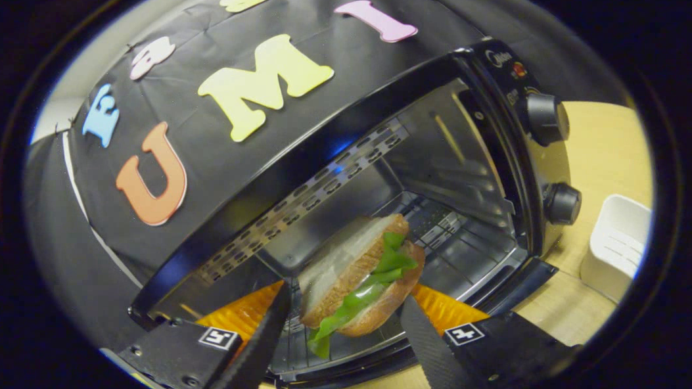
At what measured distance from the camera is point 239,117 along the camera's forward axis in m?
0.479

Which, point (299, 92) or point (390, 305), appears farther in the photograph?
point (299, 92)

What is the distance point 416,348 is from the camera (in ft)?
0.249

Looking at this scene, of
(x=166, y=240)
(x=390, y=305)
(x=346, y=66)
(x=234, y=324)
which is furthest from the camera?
(x=346, y=66)

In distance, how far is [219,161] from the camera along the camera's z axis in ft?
1.535

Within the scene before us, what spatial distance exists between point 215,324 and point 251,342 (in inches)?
0.95

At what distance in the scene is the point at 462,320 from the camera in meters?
0.073

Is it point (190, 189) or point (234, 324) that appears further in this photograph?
point (190, 189)

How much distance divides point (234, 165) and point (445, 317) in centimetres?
53.8

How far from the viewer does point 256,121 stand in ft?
1.599

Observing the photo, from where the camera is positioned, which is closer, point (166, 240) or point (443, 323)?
point (443, 323)

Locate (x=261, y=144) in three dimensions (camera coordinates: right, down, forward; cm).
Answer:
(-21.2, -14.7, 49.5)

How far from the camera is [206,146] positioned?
463mm

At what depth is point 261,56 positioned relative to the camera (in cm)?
45.8

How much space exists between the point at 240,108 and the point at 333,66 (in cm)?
29.0

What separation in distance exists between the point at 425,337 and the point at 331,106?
1.824ft

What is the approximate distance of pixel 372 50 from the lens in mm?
487

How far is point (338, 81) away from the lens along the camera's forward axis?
0.498 meters

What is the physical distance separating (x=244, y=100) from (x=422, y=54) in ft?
1.883

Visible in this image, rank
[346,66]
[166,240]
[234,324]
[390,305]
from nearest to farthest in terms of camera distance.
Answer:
[234,324] → [390,305] → [166,240] → [346,66]

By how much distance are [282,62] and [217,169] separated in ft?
1.277

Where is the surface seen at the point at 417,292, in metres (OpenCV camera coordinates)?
(0.048, 0.072, 0.118)

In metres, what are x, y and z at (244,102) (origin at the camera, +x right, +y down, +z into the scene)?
(-0.270, -0.288, 0.478)
